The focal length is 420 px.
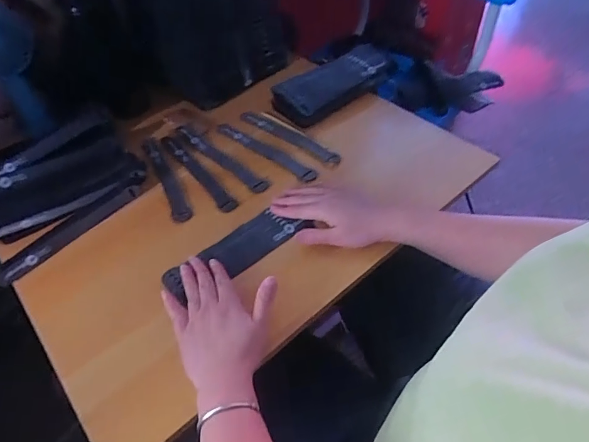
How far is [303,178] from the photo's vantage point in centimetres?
61.9

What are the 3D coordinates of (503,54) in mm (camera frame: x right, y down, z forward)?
(558, -445, 1119)

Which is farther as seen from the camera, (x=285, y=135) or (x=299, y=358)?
(x=285, y=135)

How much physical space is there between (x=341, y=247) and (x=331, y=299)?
0.234ft

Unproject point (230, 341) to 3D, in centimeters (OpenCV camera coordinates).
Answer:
(-6.4, 11.9, 41.5)

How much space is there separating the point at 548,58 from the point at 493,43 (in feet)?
0.47

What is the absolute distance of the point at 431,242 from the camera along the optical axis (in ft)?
1.65

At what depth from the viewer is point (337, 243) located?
50.5 centimetres

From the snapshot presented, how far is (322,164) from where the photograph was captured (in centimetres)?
64.6

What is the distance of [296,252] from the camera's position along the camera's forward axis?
51.6 cm

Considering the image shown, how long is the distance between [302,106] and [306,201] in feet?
0.83

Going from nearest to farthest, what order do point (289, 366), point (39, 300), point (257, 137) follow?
point (39, 300), point (289, 366), point (257, 137)

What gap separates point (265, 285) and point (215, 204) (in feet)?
0.62

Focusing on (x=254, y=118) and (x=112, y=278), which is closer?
(x=112, y=278)

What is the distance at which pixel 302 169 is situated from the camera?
631 mm

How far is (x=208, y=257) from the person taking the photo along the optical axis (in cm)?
49.9

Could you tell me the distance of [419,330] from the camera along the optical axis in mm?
572

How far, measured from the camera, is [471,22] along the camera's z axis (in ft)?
6.88

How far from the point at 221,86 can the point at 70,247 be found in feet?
1.41

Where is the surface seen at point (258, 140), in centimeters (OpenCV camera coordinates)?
(-5.9, -13.0, 68.2)

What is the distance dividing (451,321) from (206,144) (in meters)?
0.46

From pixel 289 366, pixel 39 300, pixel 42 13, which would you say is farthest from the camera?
pixel 42 13

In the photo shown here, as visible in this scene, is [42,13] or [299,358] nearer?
[299,358]
